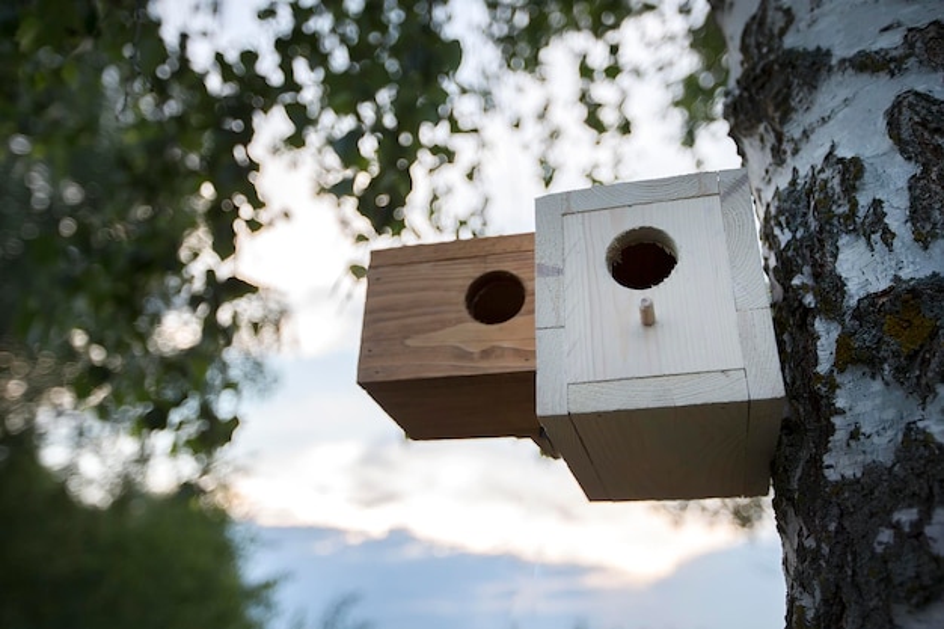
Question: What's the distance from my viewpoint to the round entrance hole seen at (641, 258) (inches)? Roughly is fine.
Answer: About 40in from the camera.

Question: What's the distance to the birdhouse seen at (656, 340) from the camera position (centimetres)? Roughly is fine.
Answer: Close to 85cm.

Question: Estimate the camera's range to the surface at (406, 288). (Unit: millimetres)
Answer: Roughly 1011mm from the viewpoint.

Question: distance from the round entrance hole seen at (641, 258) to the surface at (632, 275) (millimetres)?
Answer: Roughly 26mm in a straight line.

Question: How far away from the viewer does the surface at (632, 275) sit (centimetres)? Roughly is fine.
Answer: I'd say 104cm.

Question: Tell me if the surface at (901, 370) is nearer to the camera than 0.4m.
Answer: no

